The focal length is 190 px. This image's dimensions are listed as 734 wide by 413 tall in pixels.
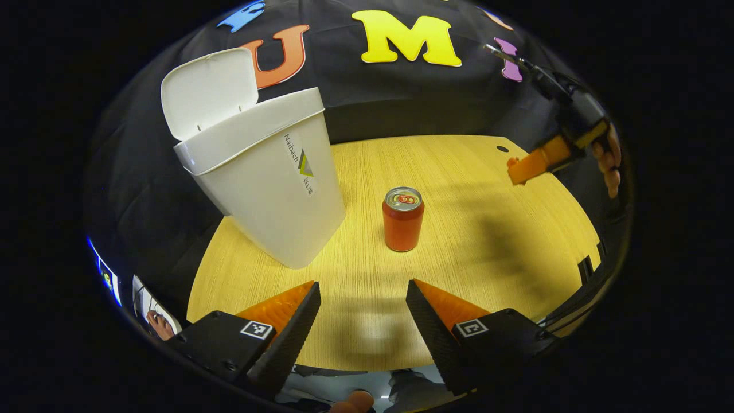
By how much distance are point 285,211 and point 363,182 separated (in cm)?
26.9

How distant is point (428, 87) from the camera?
0.45 m

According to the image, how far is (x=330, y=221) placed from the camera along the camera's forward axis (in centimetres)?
32.6

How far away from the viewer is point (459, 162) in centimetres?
47.4

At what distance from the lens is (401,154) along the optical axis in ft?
1.77

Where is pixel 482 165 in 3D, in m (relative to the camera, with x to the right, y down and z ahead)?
(0.353, -0.158, 0.459)

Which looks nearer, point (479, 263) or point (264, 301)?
point (264, 301)

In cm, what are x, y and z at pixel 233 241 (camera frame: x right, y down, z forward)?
(-31.7, 8.1, 35.0)

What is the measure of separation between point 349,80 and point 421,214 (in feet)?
1.67

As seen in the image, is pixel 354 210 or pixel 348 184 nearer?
pixel 354 210

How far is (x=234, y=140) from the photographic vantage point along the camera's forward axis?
0.13m

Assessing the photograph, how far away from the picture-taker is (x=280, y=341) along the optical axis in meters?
0.06

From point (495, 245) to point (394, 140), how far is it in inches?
20.06

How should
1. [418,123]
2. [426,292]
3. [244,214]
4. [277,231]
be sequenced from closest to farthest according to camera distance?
[426,292] → [244,214] → [277,231] → [418,123]

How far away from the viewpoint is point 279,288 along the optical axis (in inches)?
10.45

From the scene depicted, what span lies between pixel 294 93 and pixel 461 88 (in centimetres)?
59.7

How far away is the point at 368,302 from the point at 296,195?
202mm

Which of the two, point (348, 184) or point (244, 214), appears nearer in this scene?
point (244, 214)

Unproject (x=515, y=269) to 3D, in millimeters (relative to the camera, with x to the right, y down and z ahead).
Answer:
(265, 117, 228)

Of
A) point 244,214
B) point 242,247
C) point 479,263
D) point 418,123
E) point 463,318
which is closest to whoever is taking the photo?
point 463,318

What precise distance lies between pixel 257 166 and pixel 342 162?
39.7 centimetres

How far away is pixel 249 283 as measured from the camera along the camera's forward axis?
0.27 meters

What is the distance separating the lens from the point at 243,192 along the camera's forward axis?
0.16 m
